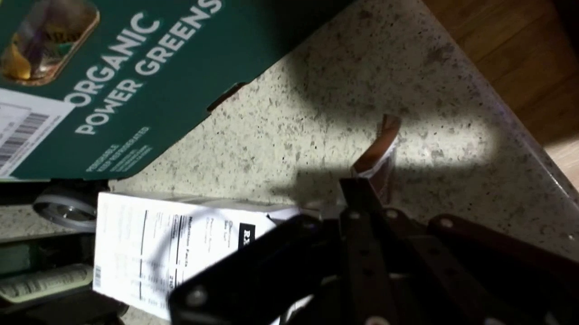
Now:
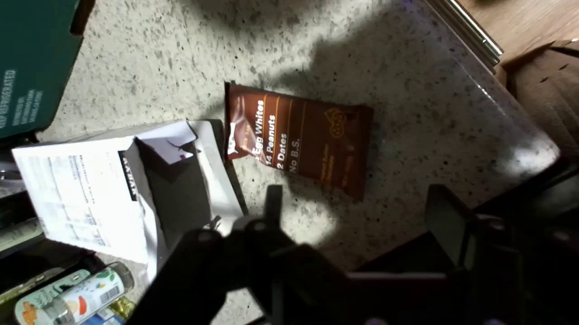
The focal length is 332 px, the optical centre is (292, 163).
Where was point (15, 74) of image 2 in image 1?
[147, 130]
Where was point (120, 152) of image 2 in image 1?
[243, 225]
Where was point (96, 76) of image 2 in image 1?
[209, 147]
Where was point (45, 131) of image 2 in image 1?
[121, 180]
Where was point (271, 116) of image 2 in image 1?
hidden
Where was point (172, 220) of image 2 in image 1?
hidden
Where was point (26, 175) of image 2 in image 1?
[104, 222]
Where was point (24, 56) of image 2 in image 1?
[163, 120]
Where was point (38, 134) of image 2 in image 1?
[110, 182]
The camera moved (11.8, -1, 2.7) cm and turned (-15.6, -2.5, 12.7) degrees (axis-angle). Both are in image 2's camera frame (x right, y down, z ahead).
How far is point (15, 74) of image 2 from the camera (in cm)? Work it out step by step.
Match in image 1: (147, 130)
Lens distortion: small
Without the rotation = (147, 130) rotated by (15.6, 2.5, -12.7) degrees = (143, 70)
Disparity in x = 143 - 15 = 128 px
Pixels from centre = 143 - 292 = -149 px
Depth = (focal length * move right - pixels from centre * move ahead) / disparity = (332 * 11.8 - (-149) * 2.7) / 128 = (3917.6 - (-402.3)) / 128 = 4319.9 / 128 = 33.7 cm
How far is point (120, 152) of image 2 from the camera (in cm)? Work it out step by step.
Match in image 1: (243, 225)
Lens distortion: small
Without the rotation = (243, 225) rotated by (15.6, 2.5, -12.7) degrees = (263, 142)
Disparity in x = 263 - 120 = 143 px
Pixels from centre = 263 - 292 = -29 px
Depth = (focal length * move right - pixels from centre * move ahead) / disparity = (332 * 11.8 - (-29) * 2.7) / 143 = (3917.6 - (-78.3)) / 143 = 3995.9 / 143 = 27.9 cm
